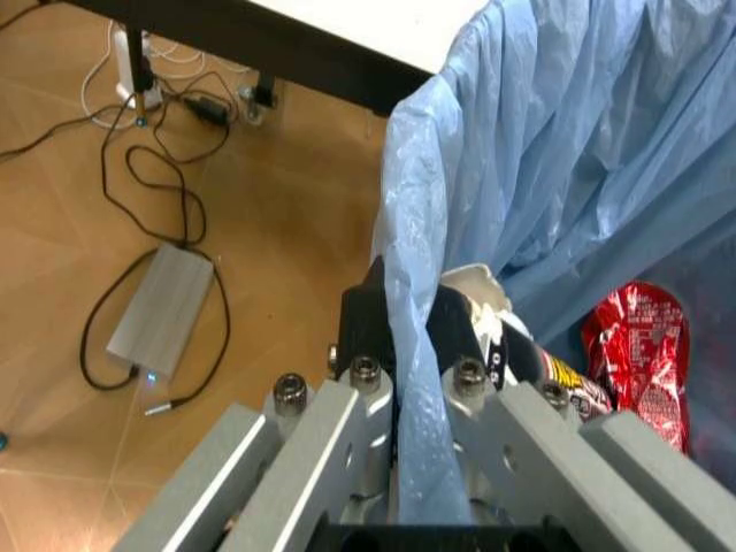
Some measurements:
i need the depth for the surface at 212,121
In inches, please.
47.7 inches
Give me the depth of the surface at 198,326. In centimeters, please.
89.3 centimeters
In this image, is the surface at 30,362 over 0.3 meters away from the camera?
Yes
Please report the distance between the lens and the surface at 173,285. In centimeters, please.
88.6 centimeters
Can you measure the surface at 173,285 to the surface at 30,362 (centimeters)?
28.5 centimeters
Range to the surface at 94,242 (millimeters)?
907 millimeters
